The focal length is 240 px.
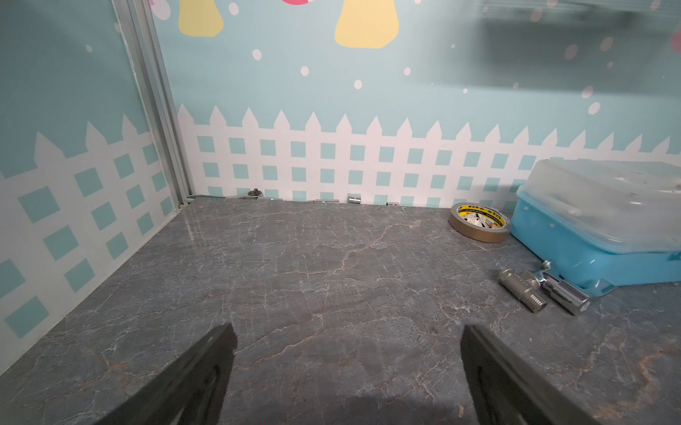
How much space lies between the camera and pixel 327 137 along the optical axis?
18.72 inches

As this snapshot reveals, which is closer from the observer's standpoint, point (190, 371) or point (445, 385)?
point (190, 371)

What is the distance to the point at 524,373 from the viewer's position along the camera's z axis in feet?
0.219

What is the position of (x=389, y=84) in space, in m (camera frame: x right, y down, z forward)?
(0.084, -0.209, 0.438)

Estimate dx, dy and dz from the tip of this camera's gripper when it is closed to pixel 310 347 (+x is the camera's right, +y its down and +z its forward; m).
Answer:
(-0.033, 0.082, 0.141)

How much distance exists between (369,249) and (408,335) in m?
0.139

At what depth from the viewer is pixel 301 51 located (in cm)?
41.2

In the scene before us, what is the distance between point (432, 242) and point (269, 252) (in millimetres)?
262

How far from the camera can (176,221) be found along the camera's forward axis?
0.403m

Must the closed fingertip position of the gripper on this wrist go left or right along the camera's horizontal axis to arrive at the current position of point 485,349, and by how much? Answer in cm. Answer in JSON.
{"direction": "right", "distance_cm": 4.7}

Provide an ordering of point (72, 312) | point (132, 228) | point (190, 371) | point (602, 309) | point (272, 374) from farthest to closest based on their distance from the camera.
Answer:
point (132, 228), point (602, 309), point (72, 312), point (272, 374), point (190, 371)

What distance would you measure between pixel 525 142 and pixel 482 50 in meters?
0.201

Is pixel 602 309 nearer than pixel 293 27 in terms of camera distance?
Yes

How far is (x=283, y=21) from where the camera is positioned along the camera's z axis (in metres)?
0.393

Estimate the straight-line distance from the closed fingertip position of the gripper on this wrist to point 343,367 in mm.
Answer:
158

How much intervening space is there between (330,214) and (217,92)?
0.295 m

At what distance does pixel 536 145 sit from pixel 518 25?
21.8cm

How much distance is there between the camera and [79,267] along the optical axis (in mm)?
316

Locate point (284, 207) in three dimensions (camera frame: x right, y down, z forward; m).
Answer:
(-0.115, 0.001, 0.466)

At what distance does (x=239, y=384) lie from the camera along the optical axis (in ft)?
0.679

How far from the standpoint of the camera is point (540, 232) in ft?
1.215

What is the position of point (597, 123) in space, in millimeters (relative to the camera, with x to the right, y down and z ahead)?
(509, -155, 478)

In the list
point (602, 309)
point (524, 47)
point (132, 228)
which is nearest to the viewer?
point (602, 309)

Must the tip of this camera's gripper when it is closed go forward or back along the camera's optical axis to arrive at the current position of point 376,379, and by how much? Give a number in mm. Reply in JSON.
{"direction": "forward", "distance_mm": 121}

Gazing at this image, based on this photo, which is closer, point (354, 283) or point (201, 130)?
point (354, 283)

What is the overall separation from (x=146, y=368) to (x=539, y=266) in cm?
49.8

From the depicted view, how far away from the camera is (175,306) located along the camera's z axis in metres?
0.268
